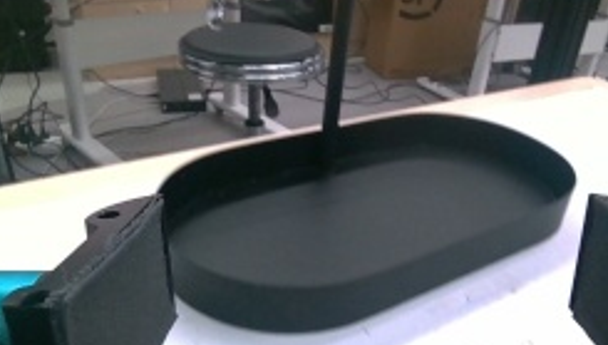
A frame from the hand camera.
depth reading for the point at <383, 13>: 2673 mm
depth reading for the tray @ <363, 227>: 346 mm
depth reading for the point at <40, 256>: 302 mm
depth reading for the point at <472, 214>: 369 mm
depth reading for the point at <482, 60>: 2293 mm
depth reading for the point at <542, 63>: 1419 mm
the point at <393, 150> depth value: 440 mm
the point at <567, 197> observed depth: 336 mm
